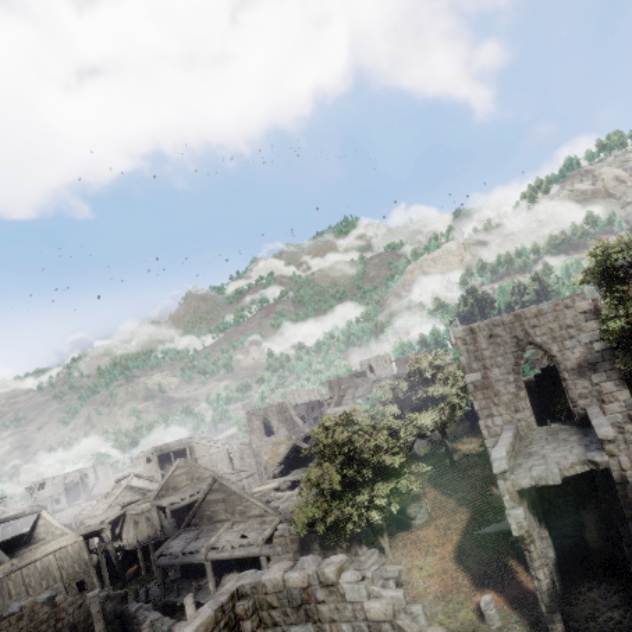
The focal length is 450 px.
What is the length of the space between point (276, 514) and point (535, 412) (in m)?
16.8

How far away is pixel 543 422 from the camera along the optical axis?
22.6 meters

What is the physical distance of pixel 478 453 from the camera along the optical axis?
3184cm

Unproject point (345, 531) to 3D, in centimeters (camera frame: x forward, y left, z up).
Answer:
(1942, -140, -958)

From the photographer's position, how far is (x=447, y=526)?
2212 centimetres

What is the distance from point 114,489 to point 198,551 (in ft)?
112

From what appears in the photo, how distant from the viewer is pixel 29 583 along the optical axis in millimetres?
35566

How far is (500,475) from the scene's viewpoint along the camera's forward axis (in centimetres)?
1330

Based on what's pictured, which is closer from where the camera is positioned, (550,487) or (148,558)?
(550,487)

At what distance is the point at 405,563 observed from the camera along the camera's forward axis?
2070 cm

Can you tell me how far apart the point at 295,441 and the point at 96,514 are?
94.0ft

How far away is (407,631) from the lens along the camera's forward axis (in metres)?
9.60

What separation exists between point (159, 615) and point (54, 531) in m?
19.2

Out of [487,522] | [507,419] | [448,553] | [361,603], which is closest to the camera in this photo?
[361,603]

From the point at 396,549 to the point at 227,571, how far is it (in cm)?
1325

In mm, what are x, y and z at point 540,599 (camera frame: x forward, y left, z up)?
(13422, -7248, -9161)

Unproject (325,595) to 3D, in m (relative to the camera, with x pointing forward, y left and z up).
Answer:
(10.57, -0.26, -6.74)

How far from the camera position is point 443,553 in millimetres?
20425

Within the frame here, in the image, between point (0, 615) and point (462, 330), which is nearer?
point (462, 330)

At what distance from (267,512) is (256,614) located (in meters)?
17.8

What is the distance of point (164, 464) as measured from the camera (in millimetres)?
70912

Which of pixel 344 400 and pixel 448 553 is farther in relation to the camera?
pixel 344 400

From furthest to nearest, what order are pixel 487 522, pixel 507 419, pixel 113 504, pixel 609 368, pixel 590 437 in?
1. pixel 113 504
2. pixel 487 522
3. pixel 507 419
4. pixel 609 368
5. pixel 590 437
